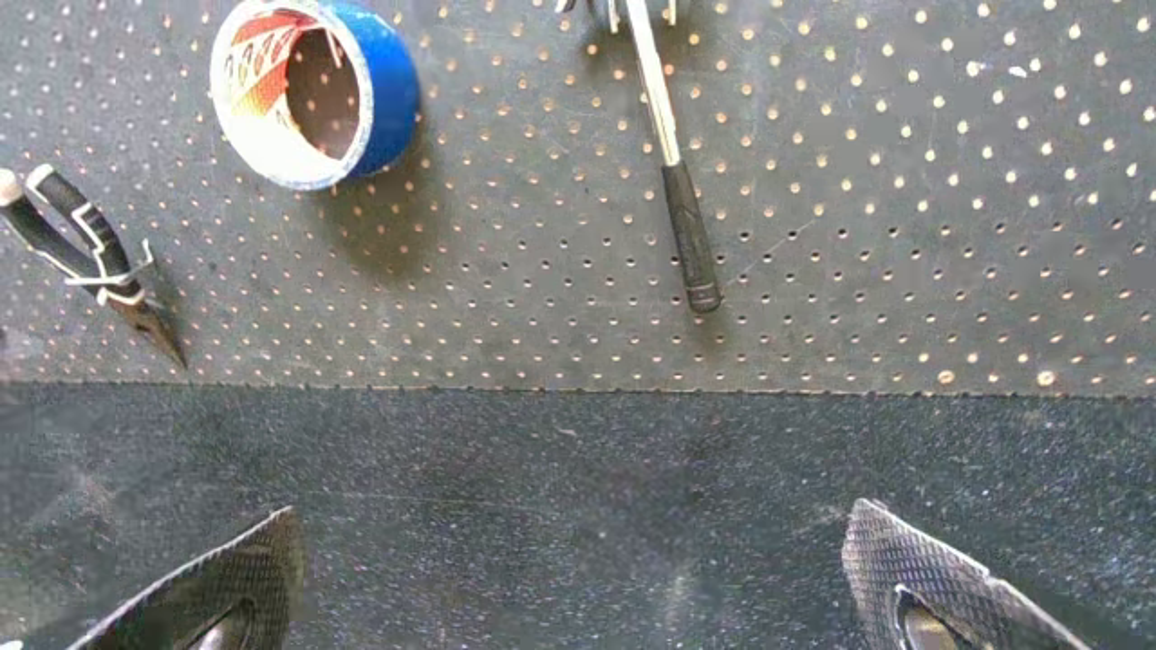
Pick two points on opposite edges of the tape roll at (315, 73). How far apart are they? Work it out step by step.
Real size ≈ 10.2 cm
Opposite edges: (212, 94), (418, 94)
Size in the image = 418 - 212 = 206 px
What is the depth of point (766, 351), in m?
0.357
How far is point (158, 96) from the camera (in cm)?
35.8
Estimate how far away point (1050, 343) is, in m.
0.323
